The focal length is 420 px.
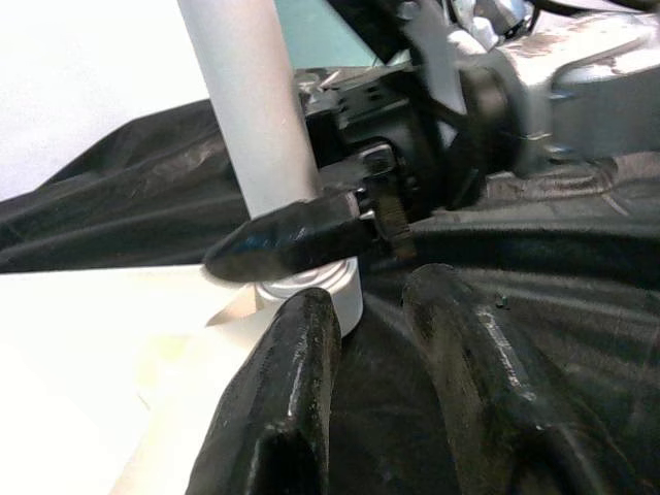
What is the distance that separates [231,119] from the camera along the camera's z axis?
173mm

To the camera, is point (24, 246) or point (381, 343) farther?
point (24, 246)

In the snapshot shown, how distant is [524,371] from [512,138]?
0.131 m

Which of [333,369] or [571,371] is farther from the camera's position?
[571,371]

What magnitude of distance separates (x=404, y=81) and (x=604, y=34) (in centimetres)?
7.6

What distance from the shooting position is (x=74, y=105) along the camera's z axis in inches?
21.61

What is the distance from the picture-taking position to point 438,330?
0.084m

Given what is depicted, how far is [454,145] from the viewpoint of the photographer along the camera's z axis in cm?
16.2

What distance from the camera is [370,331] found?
23.6 centimetres

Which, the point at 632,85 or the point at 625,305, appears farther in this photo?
the point at 625,305

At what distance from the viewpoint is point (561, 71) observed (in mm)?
156

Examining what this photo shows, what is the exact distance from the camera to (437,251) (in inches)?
10.74

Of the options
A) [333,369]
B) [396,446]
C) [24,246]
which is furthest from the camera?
[24,246]

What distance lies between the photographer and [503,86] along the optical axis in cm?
16.1

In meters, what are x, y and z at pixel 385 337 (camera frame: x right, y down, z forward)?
(0.028, 0.050, 0.232)

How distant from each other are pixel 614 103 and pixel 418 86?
0.240 ft

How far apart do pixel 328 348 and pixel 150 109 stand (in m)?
0.655

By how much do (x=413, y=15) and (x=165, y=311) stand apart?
7.57 inches

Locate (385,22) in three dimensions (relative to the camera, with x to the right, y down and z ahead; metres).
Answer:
(0.018, -0.079, 0.146)

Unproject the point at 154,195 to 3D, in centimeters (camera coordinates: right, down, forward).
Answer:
(-17.5, -5.1, 41.1)

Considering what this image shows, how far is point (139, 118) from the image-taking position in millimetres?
557

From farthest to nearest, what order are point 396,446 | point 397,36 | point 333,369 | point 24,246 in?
point 24,246
point 396,446
point 397,36
point 333,369
